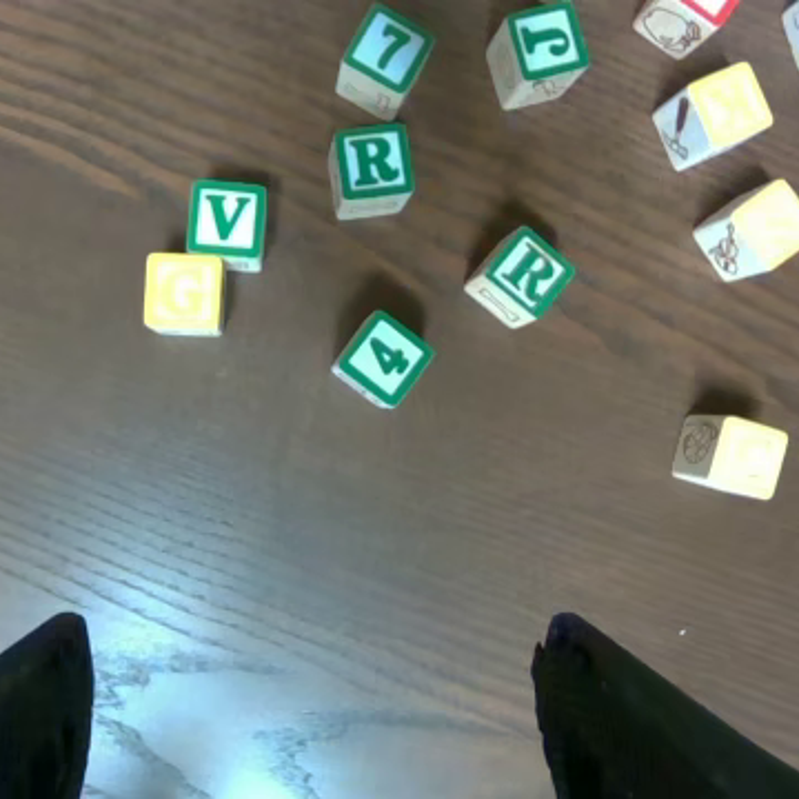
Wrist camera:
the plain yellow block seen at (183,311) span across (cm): 3.1
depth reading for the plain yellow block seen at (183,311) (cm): 29.1
